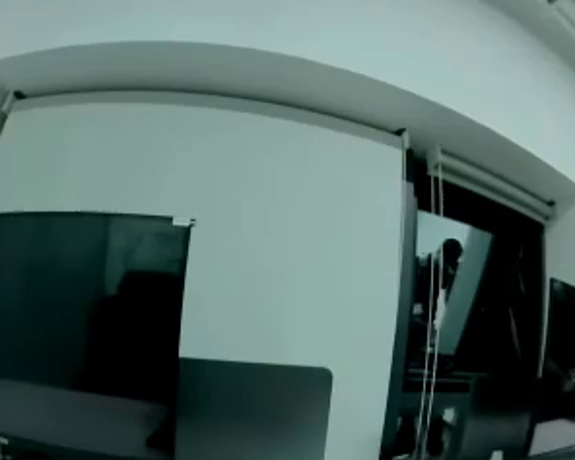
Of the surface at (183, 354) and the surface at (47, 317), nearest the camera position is the surface at (47, 317).
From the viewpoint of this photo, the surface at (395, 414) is 751 millimetres away.
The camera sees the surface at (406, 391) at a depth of 826 millimetres.
